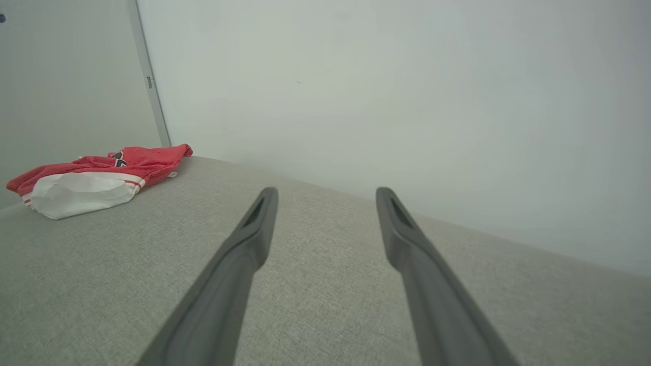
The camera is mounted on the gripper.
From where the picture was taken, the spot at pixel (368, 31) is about 448 millimeters away.
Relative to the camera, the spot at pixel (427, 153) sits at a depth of 469 millimeters.
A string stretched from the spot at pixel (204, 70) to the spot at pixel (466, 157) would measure 714 millimeters.
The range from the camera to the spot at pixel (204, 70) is 708 millimeters.
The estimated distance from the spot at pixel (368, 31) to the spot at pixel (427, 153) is 250 millimeters.
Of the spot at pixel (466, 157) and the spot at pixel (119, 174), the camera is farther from the spot at pixel (466, 157).
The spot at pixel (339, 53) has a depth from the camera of 490 millimeters.
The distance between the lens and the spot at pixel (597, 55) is 307 millimeters.
